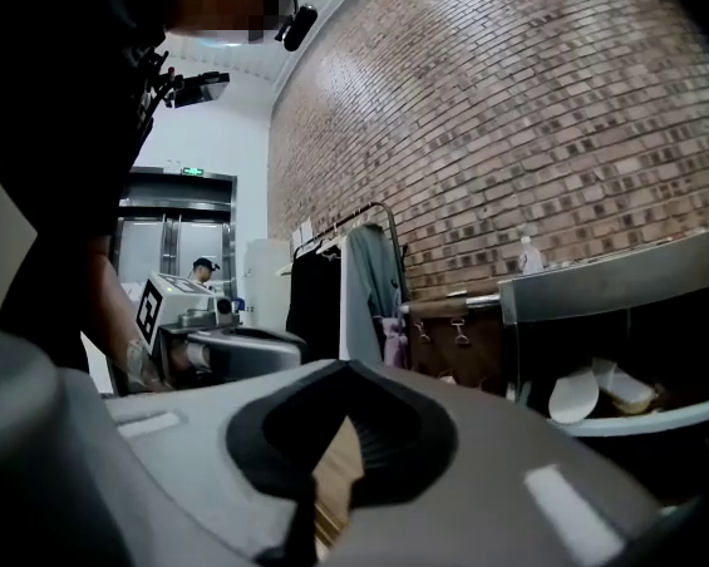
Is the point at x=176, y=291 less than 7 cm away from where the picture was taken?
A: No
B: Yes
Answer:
A
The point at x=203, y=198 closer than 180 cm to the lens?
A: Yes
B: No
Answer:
B
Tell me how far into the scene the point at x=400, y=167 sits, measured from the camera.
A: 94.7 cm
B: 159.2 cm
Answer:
A
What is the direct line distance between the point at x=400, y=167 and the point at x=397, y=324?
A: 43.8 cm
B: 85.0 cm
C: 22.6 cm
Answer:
B
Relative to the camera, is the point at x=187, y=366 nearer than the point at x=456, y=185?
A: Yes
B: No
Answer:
A
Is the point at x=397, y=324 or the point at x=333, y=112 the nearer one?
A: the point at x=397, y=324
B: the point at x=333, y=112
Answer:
A
